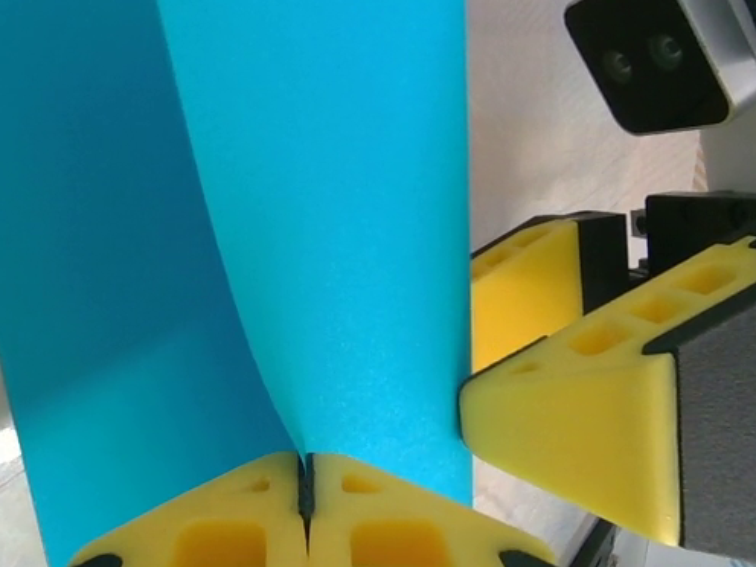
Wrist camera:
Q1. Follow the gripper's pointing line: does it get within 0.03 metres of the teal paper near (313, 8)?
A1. Nope

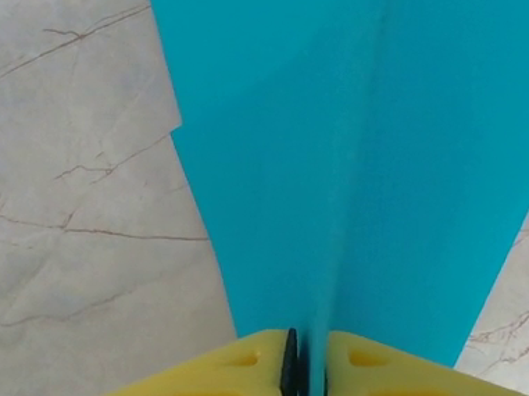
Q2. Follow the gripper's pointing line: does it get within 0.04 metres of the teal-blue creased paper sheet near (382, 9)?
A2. Nope

